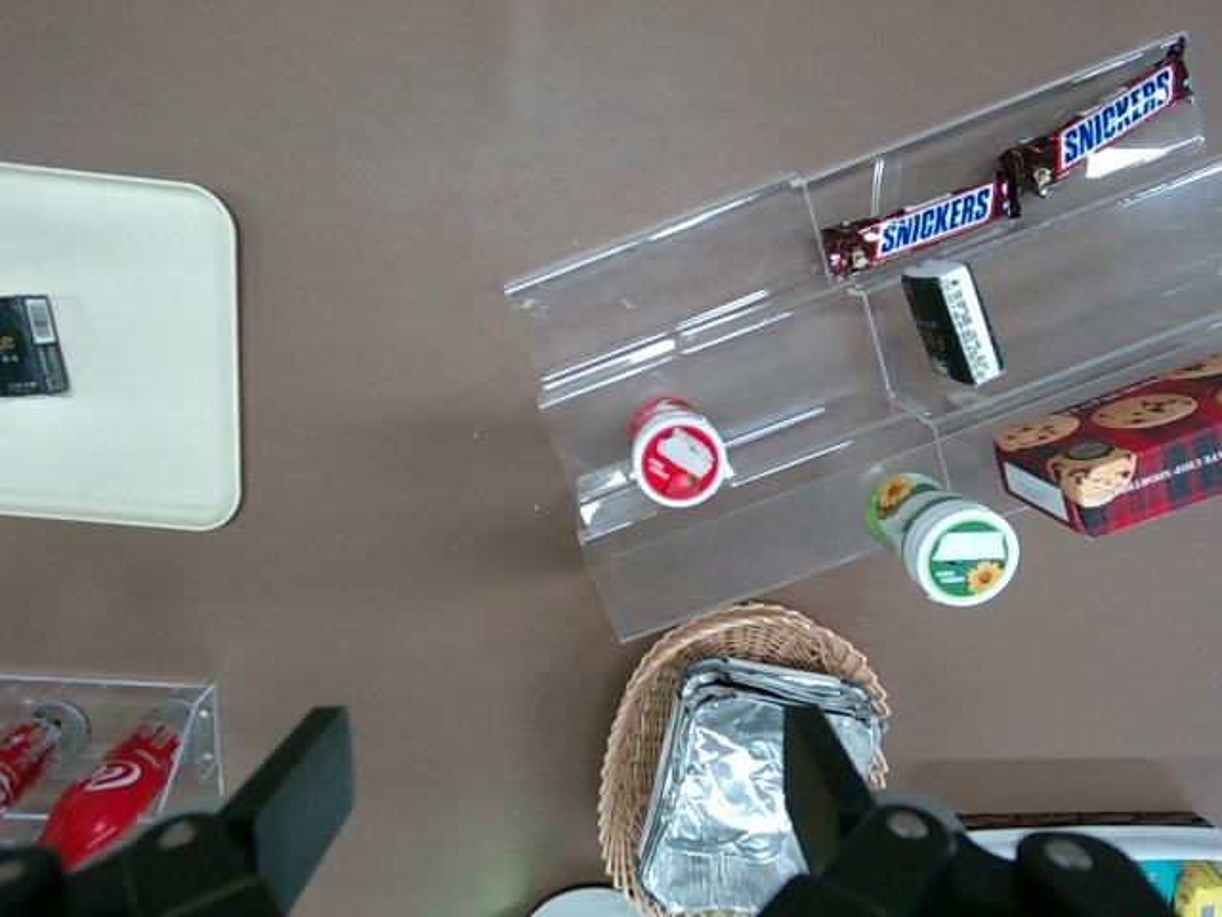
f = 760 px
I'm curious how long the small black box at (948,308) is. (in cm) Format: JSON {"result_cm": 7.8}
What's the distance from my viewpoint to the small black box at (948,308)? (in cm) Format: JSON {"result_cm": 43.6}
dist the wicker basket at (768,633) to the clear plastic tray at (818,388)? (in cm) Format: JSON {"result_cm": 19.9}
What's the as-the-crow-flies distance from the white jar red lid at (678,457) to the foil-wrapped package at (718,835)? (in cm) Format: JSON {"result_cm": 32.5}
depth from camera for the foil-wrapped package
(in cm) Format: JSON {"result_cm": 56.5}
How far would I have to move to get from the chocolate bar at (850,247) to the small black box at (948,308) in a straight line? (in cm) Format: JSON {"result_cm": 8.8}
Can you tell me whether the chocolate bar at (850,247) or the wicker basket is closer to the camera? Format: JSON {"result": "chocolate bar"}
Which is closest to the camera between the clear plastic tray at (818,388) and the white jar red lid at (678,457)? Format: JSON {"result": "white jar red lid"}
